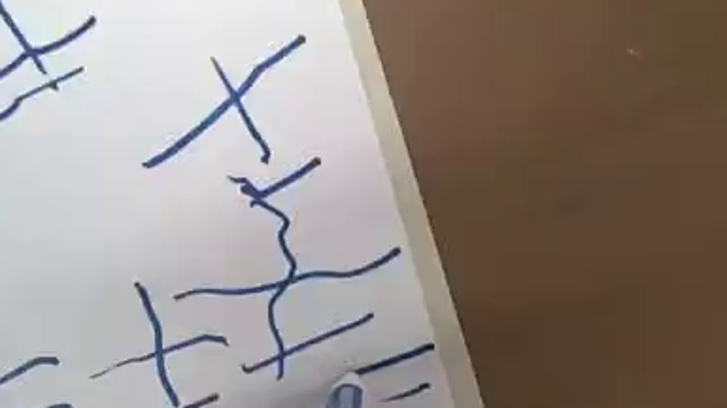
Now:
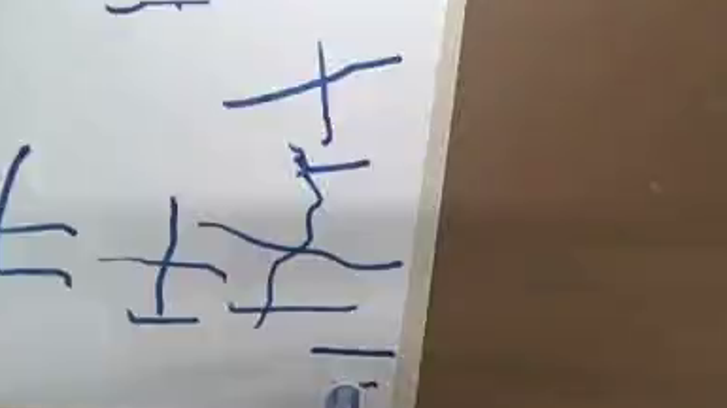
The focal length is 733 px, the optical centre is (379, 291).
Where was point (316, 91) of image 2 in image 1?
[232, 111]
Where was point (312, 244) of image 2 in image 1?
[298, 269]
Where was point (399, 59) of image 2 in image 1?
[302, 39]
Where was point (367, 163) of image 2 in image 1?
[318, 161]
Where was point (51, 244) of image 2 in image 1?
[39, 382]
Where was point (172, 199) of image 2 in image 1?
[137, 284]
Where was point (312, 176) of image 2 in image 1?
[267, 200]
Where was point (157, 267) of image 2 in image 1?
[153, 359]
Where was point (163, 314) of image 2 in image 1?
[180, 404]
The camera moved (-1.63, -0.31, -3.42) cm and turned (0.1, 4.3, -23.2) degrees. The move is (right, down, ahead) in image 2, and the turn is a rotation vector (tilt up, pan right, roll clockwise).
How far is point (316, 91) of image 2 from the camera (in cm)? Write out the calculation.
Same point in image 1: (232, 111)
Lens distortion: small
Corrected for the turn = (232, 111) rotated by (-0.1, -4.3, 23.2) degrees = (260, 55)
Parallax in x = 260 - 316 = -56 px
Pixels from centre = 260 - 379 = -119 px
Depth = (focal length * move right - pixels from centre * move ahead) / parallax = (733 * (-1.63) - (-119) * (-3.42)) / (-56) = (-1194.79 - 406.98) / (-56) = -1601.77 / (-56) = 28.6 cm
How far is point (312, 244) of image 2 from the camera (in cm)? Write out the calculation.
Same point in image 1: (298, 269)
Lens distortion: small
Corrected for the turn = (298, 269) rotated by (-0.1, -4.3, 23.2) degrees = (258, 229)
Parallax in x = 258 - 312 = -54 px
Pixels from centre = 258 - 379 = -121 px
Depth = (focal length * move right - pixels from centre * move ahead) / parallax = (733 * (-1.63) - (-121) * (-3.42)) / (-54) = (-1194.79 - 413.82) / (-54) = -1608.61 / (-54) = 29.8 cm
